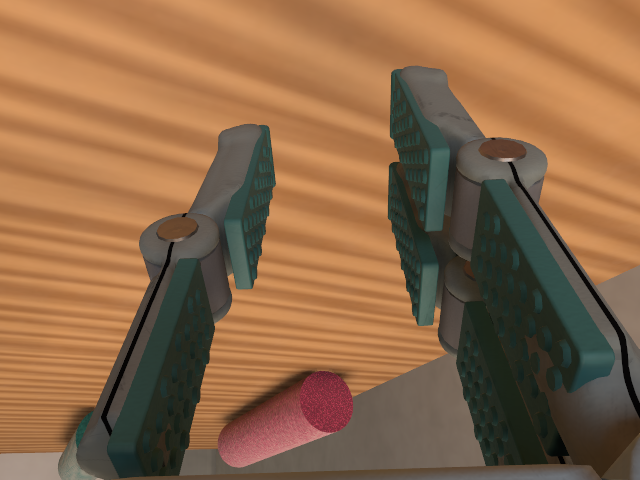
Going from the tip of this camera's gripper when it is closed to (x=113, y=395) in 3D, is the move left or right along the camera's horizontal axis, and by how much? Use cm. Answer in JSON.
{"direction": "left", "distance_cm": 3.0}

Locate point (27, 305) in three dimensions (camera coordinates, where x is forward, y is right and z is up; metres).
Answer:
(0.653, -0.368, -0.082)

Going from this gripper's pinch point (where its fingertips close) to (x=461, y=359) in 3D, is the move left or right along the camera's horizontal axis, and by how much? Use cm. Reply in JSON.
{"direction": "right", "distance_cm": 2.5}

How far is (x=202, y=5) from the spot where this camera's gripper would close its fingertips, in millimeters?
228

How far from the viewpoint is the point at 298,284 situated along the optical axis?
26.32 inches

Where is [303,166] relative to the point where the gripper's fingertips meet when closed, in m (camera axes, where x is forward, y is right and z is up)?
(0.322, -0.017, 0.050)

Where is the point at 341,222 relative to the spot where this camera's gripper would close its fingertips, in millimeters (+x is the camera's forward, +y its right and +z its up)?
(411, 19, 4)

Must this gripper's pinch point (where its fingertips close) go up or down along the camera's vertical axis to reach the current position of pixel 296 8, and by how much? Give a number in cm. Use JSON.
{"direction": "up", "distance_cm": 12.6}

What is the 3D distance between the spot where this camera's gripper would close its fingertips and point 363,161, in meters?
0.330

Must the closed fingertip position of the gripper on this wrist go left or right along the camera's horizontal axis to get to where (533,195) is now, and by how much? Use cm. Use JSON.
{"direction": "right", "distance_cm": 3.3}

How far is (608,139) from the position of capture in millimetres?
456

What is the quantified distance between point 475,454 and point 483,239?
10.612 feet

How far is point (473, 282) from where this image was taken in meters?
0.100

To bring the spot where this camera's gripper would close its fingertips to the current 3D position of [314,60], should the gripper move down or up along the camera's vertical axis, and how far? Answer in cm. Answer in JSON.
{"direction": "up", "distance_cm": 10.7}

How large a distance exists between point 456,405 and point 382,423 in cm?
79.7

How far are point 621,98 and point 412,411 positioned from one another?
132.09 inches

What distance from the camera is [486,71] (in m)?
0.373

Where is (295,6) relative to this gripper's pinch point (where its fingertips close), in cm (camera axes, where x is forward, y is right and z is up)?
(18.3, -1.8, 12.7)

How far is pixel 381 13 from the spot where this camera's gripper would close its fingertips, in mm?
233

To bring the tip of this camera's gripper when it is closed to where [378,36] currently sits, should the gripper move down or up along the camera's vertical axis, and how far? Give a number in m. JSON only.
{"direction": "up", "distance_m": 0.118}
